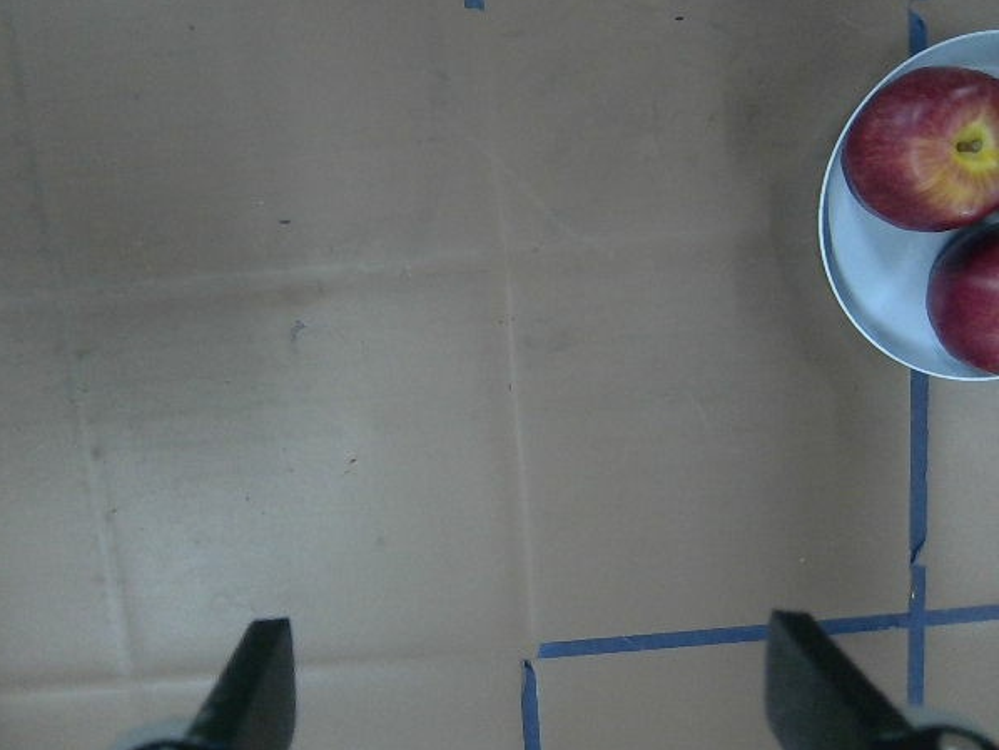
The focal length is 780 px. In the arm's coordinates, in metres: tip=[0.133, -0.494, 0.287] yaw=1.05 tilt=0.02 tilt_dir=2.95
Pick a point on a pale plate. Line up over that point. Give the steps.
Pale plate: pixel (861, 273)
Going straight down, the gripper lands at: (493, 408)
Gap right in the picture ≈ 0.205 m
Gap up in the picture ≈ 0.074 m
Picture right, in the arm's axes = (cos(yaw), sin(yaw)) = (cos(1.05), sin(1.05)) = (0.498, 0.867)
Picture up, in the arm's axes = (-sin(yaw), cos(yaw)) = (-0.867, 0.498)
Move = gap right · picture right + gap up · picture up = 0.205 · (0.498, 0.867) + 0.074 · (-0.867, 0.498) = (0.038, 0.215) m
Goal = tip + move = (0.133, -0.494) + (0.038, 0.215) = (0.171, -0.279) m
Length of the move = √(0.038² + 0.215²) = 0.218 m
Lined up already (within 0.02 m)? 0.218 ≥ 0.02, so no
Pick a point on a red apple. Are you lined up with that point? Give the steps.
Red apple: pixel (931, 147)
Going straight down, the gripper lands at: (493, 408)
Gap right in the picture ≈ 0.202 m
Gap up in the picture ≈ 0.131 m
Picture right, in the arm's axes = (cos(yaw), sin(yaw)) = (cos(1.05), sin(1.05)) = (0.498, 0.867)
Picture up, in the arm's axes = (-sin(yaw), cos(yaw)) = (-0.867, 0.498)
Move = gap right · picture right + gap up · picture up = 0.202 · (0.498, 0.867) + 0.131 · (-0.867, 0.498) = (-0.013, 0.240) m
Goal = tip + move = (0.133, -0.494) + (-0.013, 0.240) = (0.120, -0.254) m
Length of the move = √((-0.013)² + 0.240²) = 0.240 m
Lined up (within 0.02 m)? 0.240 ≥ 0.02, so no
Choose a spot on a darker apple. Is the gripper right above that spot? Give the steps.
Darker apple: pixel (968, 301)
Going straight down, the gripper lands at: (493, 408)
Gap right in the picture ≈ 0.241 m
Gap up in the picture ≈ 0.059 m
Picture right, in the arm's axes = (cos(yaw), sin(yaw)) = (cos(1.05), sin(1.05)) = (0.498, 0.867)
Picture up, in the arm's axes = (-sin(yaw), cos(yaw)) = (-0.867, 0.498)
Move = gap right · picture right + gap up · picture up = 0.241 · (0.498, 0.867) + 0.059 · (-0.867, 0.498) = (0.069, 0.238) m
Goal = tip + move = (0.133, -0.494) + (0.069, 0.238) = (0.202, -0.256) m
Length of the move = √(0.069² + 0.238²) = 0.248 m
Lined up (within 0.02 m)? 0.248 ≥ 0.02, so no
